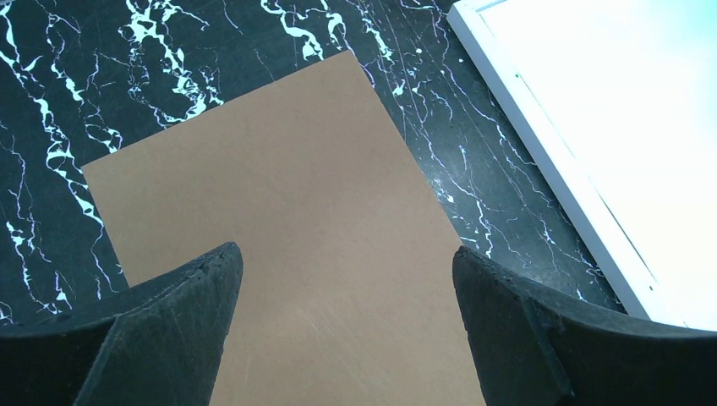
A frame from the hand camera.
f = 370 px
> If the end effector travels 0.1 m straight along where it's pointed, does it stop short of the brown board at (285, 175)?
Yes.
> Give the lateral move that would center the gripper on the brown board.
From here, 0.065 m left.
